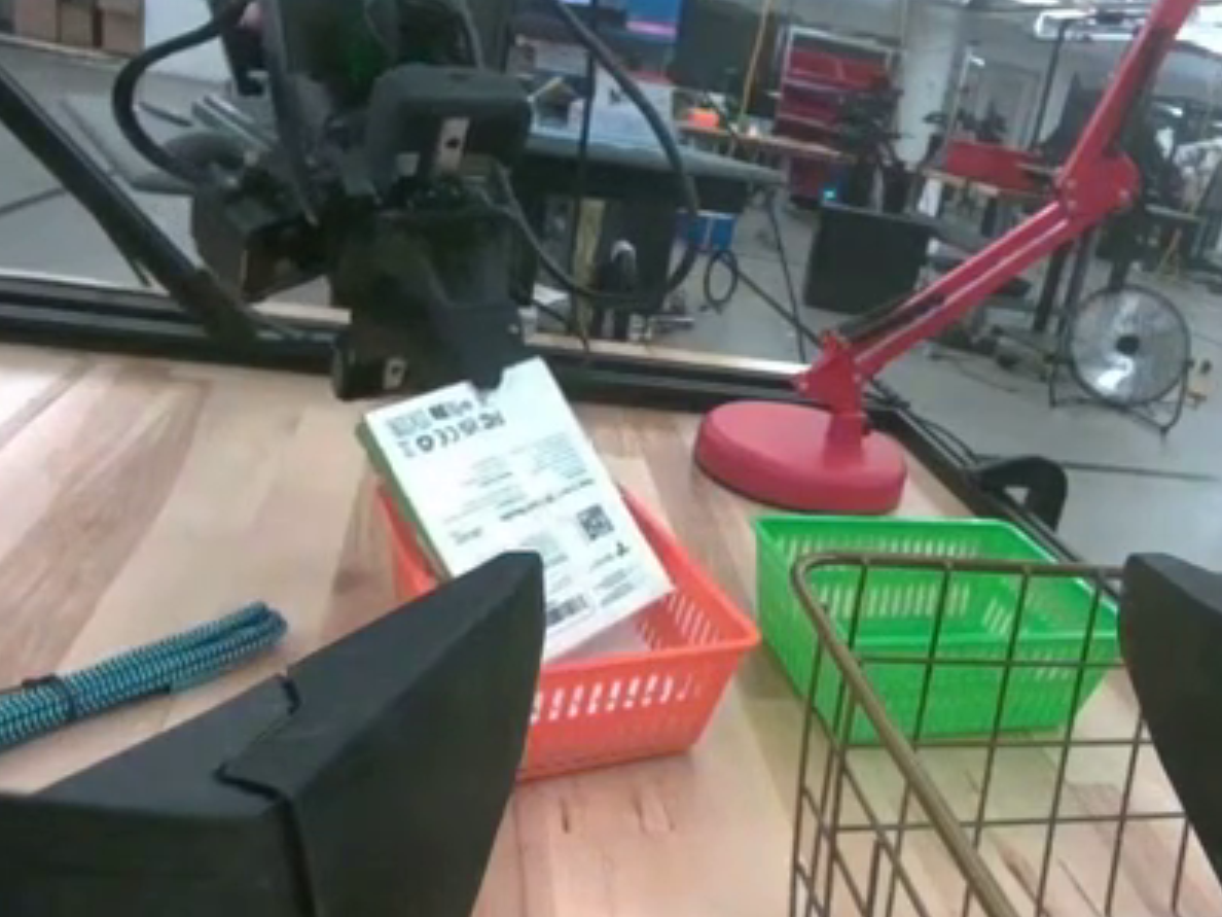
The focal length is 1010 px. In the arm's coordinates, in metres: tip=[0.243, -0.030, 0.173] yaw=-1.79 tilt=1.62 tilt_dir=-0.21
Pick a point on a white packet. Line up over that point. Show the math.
White packet: pixel (507, 501)
Going straight down, the gripper lands: below the image
Gap right in the image ~ -0.078 m
Gap up in the image ~ 0.269 m
Image right, in the arm's axes = (cos(yaw), sin(yaw)) = (cos(-1.79), sin(-1.79)) = (-0.217, -0.976)
Image up, in the arm's axes = (-sin(yaw), cos(yaw)) = (0.976, -0.217)
Move = gap right * image right + gap up * image up = -0.078 * (-0.217, -0.976) + 0.269 * (0.976, -0.217) = (0.279, 0.018) m
Target = tip + move = (0.243, -0.030) + (0.279, 0.018) = (0.522, -0.012) m
Length of the move = sqrt(0.279**2 + 0.018**2) = 0.280 m
Lined up to begin with (within 0.02 m)? 0.280 >= 0.02, so no
